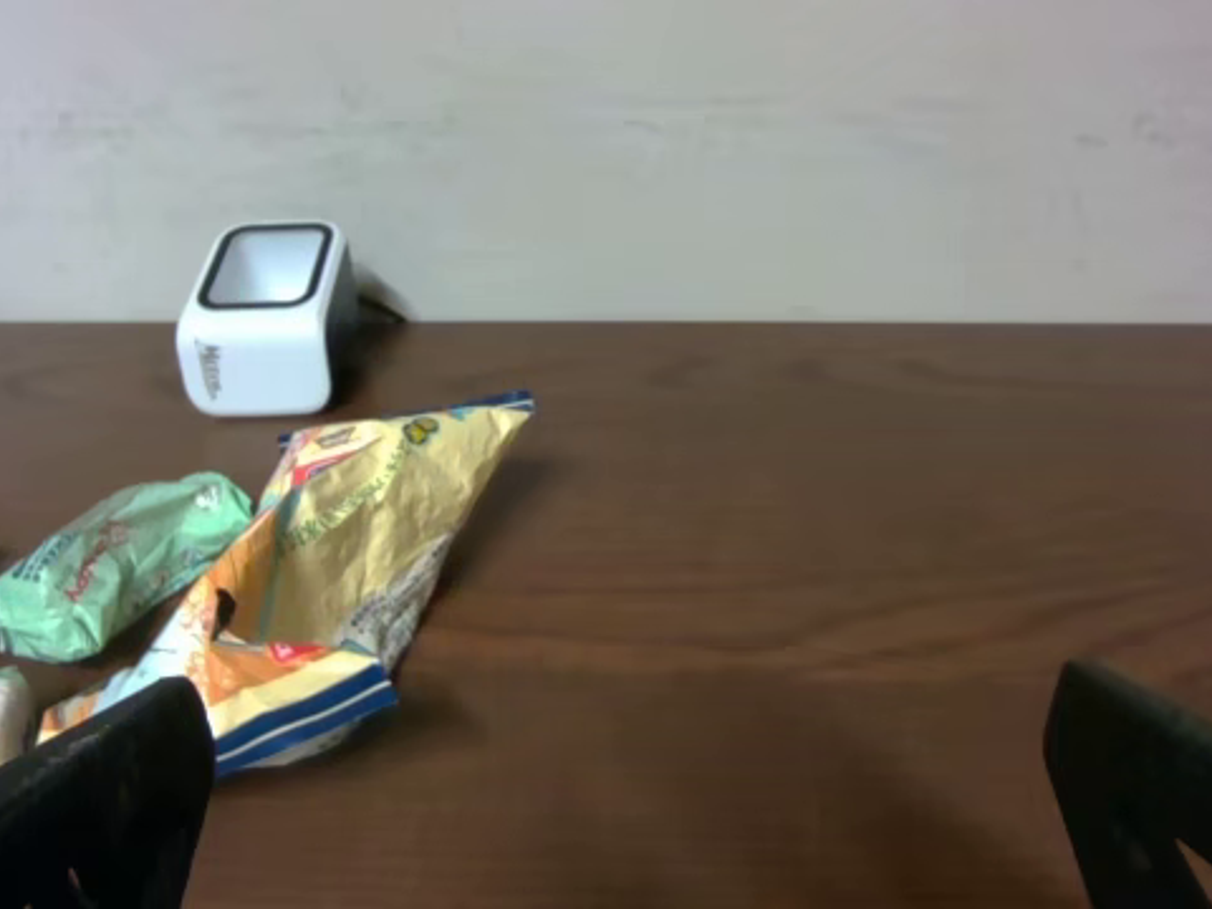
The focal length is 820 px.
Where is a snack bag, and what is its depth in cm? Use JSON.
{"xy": [132, 551], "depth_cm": 34.3}
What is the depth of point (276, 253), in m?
0.523
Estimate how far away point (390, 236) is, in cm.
59.3
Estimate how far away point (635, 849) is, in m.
0.256
